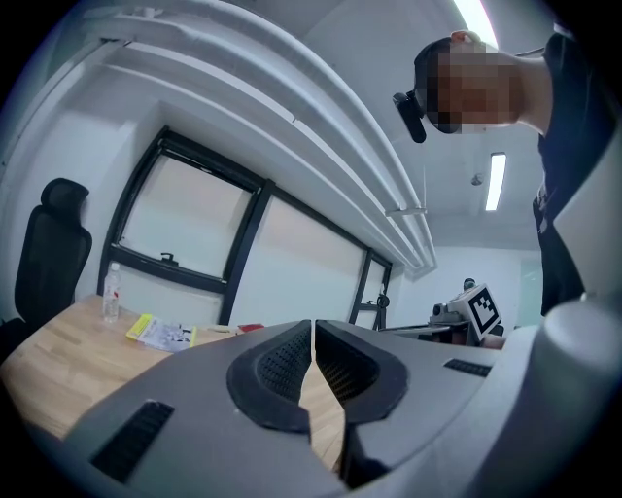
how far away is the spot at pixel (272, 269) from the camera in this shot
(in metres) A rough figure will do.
Roughly 1.3 m

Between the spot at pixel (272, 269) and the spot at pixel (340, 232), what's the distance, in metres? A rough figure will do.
Roughly 1.0 m

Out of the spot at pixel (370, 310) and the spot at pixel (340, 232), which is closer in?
The spot at pixel (340, 232)

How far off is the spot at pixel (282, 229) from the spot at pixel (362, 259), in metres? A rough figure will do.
Roughly 1.4 m

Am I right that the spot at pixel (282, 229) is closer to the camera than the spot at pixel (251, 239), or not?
No

